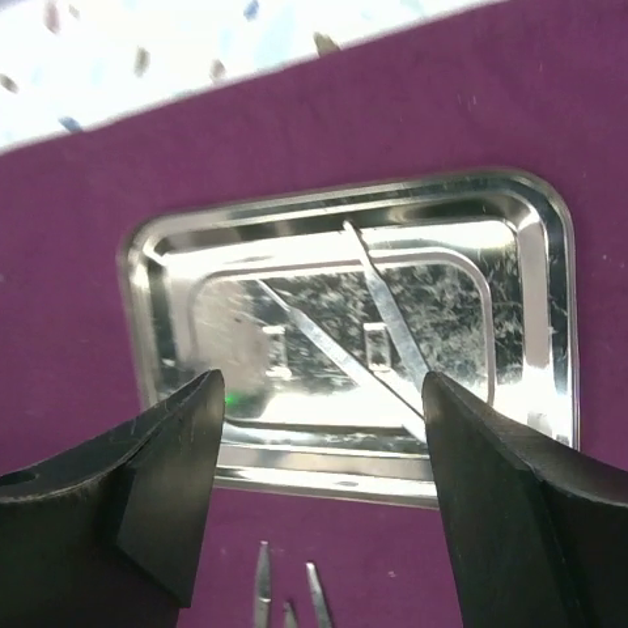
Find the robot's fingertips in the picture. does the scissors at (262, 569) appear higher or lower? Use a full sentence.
The scissors at (262, 569) is lower in the picture.
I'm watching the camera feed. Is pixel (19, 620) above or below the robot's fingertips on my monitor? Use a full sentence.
Pixel (19, 620) appears below the robot's fingertips in the picture.
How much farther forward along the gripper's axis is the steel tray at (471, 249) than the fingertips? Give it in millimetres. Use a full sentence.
The gripper's remaining advance to be level with the steel tray at (471, 249) is 99 millimetres.
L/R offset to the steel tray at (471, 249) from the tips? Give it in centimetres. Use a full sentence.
Relative to the jaws, the side-to-side position of the steel tray at (471, 249) is 6.9 centimetres to the right.
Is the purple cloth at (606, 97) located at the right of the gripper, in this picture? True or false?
True.
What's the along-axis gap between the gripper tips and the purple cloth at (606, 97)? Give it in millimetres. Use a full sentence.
Moving straight along its axis, the tool tip reaches the level of the purple cloth at (606, 97) after 124 millimetres.
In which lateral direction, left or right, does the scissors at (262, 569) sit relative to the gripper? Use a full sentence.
With the gripper as reference, the scissors at (262, 569) sits to the left.
